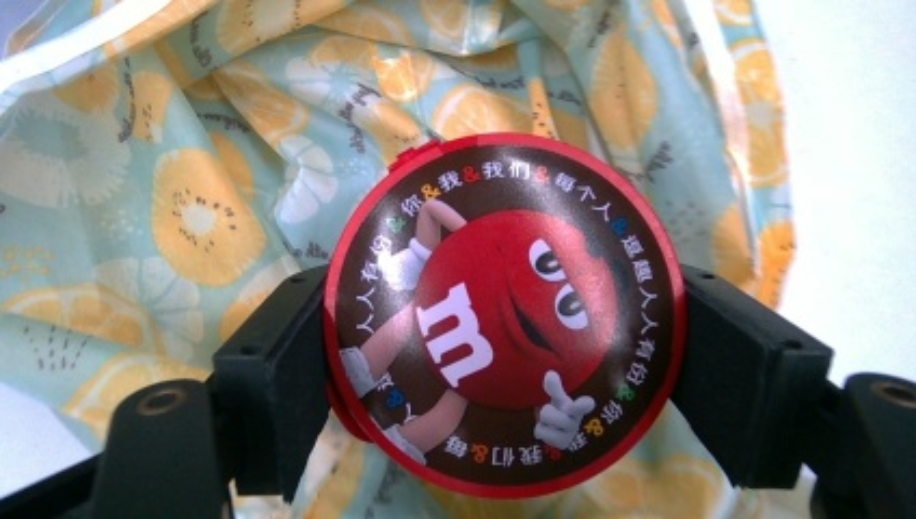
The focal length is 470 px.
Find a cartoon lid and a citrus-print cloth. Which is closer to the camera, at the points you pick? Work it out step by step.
Cartoon lid: pixel (504, 299), depth ≈ 8.2 cm
Citrus-print cloth: pixel (204, 135), depth ≈ 15.2 cm
Depths: 8.2 < 15.2
Closer to the camera: cartoon lid
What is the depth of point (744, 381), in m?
0.072
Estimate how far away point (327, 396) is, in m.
0.085
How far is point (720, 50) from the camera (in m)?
0.166
